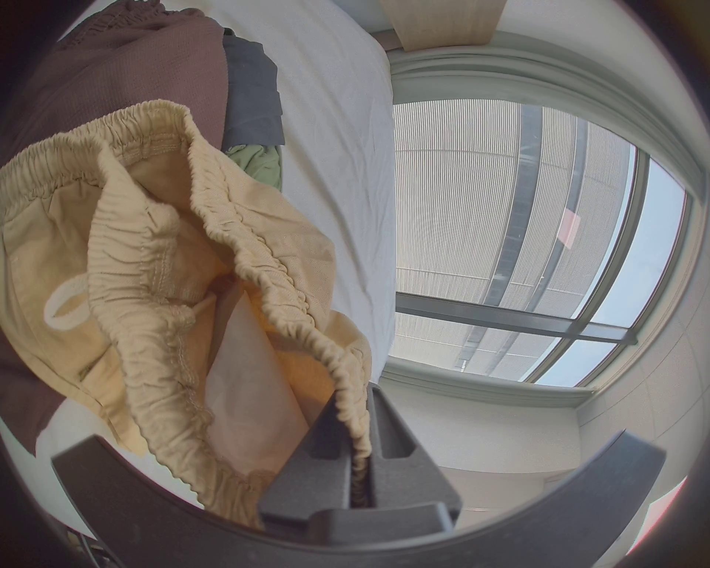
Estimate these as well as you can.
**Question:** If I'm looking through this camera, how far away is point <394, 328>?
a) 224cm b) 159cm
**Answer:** b

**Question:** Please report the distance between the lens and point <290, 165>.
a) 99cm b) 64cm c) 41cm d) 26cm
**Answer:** d

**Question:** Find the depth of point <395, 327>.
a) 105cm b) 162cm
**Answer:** b

